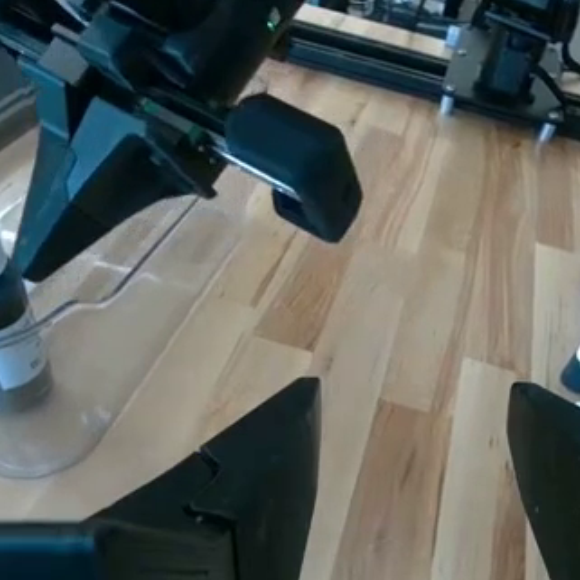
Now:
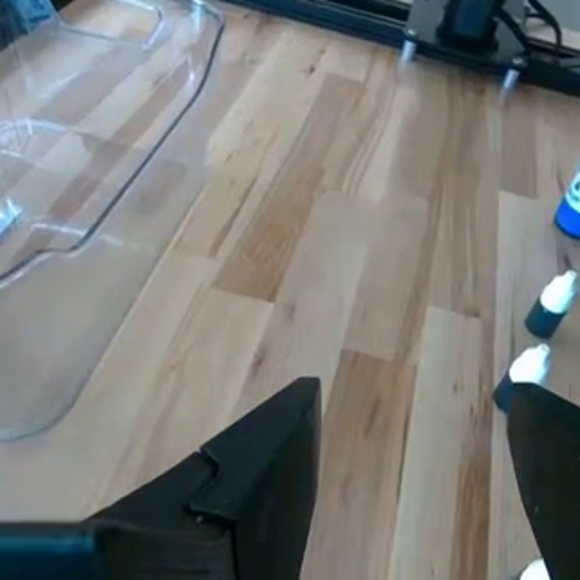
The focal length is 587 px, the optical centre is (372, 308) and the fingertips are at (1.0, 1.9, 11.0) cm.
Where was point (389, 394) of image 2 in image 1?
[424, 447]
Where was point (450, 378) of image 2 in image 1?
[486, 432]
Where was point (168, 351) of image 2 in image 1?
[210, 397]
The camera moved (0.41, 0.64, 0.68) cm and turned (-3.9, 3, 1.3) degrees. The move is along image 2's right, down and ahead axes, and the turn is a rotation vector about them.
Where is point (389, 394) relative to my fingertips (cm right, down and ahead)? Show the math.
Same point in image 1: (424, 447)
Lens distortion: small
With the camera's turn undone = (424, 447) rotated by (3.9, -3, -1.3) degrees = (395, 404)
Disparity in y = 404 - 394 = 10 px
Pixels from centre = 404 - 308 = 96 px
Depth = (focal length * move down - pixels from centre * move ahead) / disparity = (587 * 0.64 - 96 * 0.68) / 10 = (375.68 - 65.28) / 10 = 310.4 / 10 = 31.0 cm
Right of the camera = (x - centre x) * depth / focal length = (389 - 372) * 31.0 / 587 = 0.9 cm
Down from the camera = (y - centre y) * depth / focal length = (394 - 308) * 31.0 / 587 = 4.5 cm
Offset = (right, down, depth) - fingertips = (0.9, 4.5, 31.0) - (1.0, 1.9, 11.0) = (-0.1, 2.6, 20.0) cm
Between the fingers? no
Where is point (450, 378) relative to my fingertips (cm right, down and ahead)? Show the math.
Same point in image 1: (486, 432)
Lens distortion: small
With the camera's turn undone = (486, 432) rotated by (3.9, -3, -1.3) degrees = (456, 388)
Disparity in y = 388 - 378 = 10 px
Pixels from centre = 388 - 308 = 80 px
Depth = (focal length * move down - pixels from centre * move ahead) / disparity = (587 * 0.64 - 80 * 0.68) / 10 = (375.68 - 54.4) / 10 = 321.28 / 10 = 32.1 cm
Right of the camera = (x - centre x) * depth / focal length = (450 - 372) * 32.1 / 587 = 4.3 cm
Down from the camera = (y - centre y) * depth / focal length = (378 - 308) * 32.1 / 587 = 3.8 cm
Offset = (right, down, depth) - fingertips = (4.3, 3.8, 32.1) - (1.0, 1.9, 11.0) = (3.3, 1.9, 21.1) cm
Between the fingers? no
